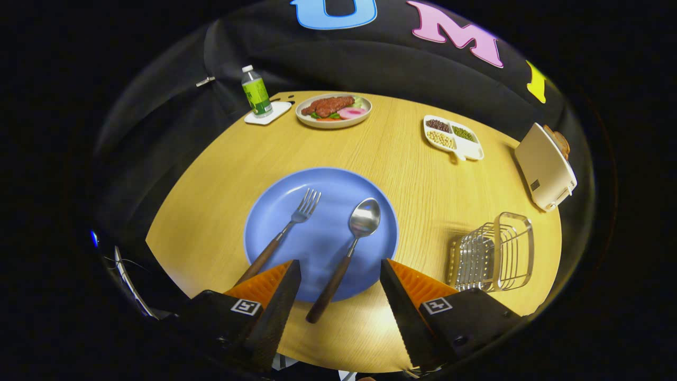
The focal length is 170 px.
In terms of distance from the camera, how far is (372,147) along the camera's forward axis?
0.315 metres

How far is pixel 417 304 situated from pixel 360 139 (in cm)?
33.0

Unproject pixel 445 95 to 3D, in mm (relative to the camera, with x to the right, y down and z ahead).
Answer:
(347, -397, 410)

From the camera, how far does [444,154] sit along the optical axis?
303 millimetres

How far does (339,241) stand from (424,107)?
53.4cm

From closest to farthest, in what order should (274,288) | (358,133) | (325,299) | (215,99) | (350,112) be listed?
(274,288) < (325,299) < (358,133) < (350,112) < (215,99)

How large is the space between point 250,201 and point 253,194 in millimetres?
16

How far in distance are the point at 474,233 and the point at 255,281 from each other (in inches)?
9.60

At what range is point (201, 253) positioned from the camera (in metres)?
0.207

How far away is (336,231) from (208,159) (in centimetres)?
39.8

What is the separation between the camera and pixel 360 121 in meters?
0.375

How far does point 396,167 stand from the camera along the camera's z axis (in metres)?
0.283

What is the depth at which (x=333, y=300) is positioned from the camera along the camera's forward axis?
0.158 m

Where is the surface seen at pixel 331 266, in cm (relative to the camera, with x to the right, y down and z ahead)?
(-1.4, 9.5, 19.2)

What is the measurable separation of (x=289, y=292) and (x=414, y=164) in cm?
28.7

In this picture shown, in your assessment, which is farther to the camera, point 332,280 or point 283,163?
point 283,163

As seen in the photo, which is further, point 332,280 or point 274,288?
point 332,280

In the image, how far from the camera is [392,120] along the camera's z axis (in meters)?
0.380

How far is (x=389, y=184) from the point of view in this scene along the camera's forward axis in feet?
0.858

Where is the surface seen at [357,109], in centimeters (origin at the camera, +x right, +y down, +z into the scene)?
(3.9, -26.1, 39.6)

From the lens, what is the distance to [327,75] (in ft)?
1.565

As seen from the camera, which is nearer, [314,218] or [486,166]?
[314,218]

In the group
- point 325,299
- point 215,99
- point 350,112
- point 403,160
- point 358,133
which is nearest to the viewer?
point 325,299
